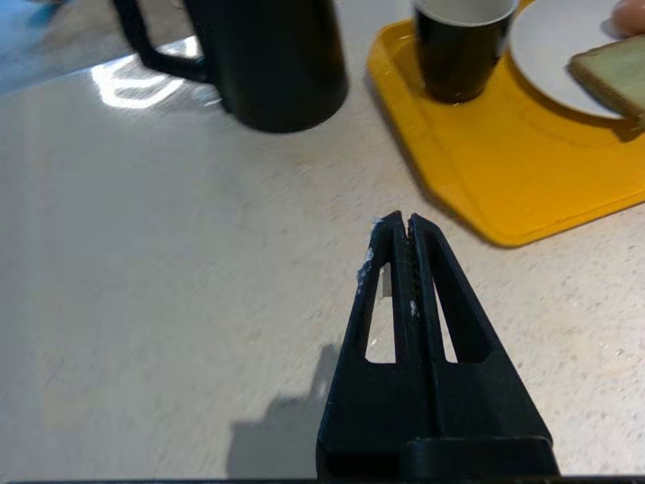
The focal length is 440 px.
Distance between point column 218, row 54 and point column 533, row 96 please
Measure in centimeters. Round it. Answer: Straight line: 31 cm.
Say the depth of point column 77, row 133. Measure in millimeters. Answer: About 496 mm.
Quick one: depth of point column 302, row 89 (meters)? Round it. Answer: Point column 302, row 89 sits about 0.41 m away.
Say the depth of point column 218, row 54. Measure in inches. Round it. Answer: About 16 in from the camera.
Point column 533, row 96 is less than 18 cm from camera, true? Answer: No.
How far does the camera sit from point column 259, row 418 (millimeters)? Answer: I'd say 321 mm.
